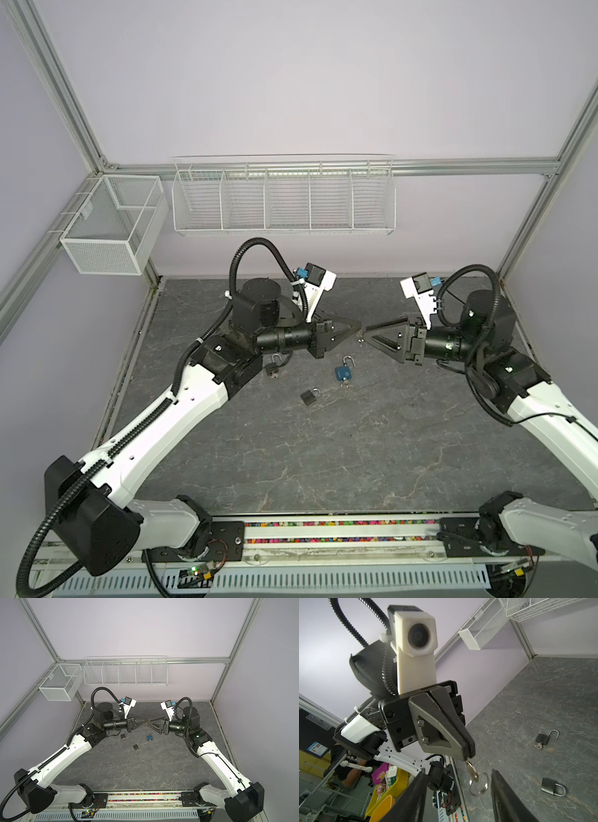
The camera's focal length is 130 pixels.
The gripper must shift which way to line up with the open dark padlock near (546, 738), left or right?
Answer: Right, that's it.
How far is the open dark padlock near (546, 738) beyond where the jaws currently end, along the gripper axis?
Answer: Close to 25.5 cm.
